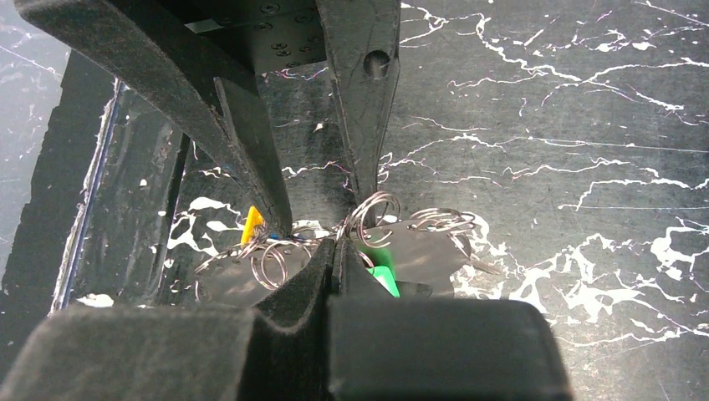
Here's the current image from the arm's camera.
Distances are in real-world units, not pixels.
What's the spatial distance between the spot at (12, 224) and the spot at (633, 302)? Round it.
Close to 43 centimetres.
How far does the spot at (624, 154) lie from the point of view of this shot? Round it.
Depth: 22 centimetres.
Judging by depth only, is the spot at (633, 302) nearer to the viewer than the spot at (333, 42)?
no
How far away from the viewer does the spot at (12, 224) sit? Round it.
The depth is 28 centimetres.
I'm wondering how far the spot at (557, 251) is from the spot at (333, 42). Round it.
It comes to 19 centimetres.
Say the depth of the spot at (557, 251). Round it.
22 centimetres from the camera.
